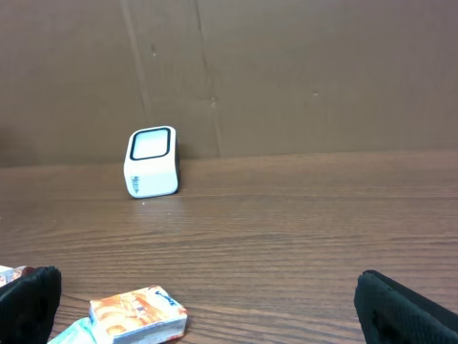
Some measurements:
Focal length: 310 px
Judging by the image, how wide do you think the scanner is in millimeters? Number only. 92
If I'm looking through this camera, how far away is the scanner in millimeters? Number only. 522
